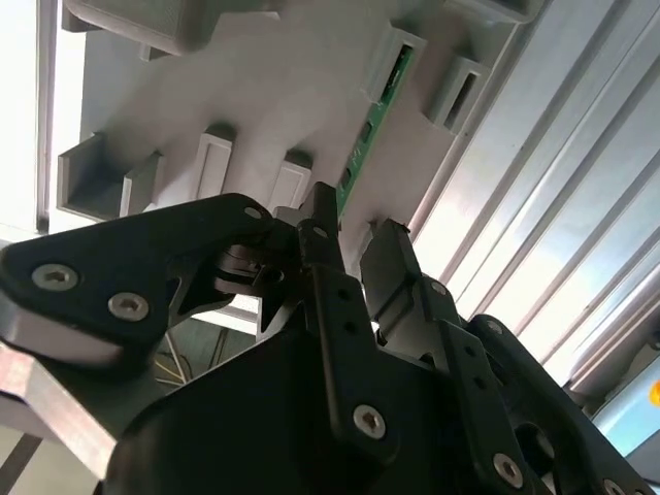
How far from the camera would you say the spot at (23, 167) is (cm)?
25.6 cm
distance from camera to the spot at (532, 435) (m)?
0.096 m
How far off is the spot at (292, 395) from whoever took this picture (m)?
0.072 m
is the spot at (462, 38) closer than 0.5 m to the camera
yes
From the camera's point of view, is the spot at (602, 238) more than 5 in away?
yes
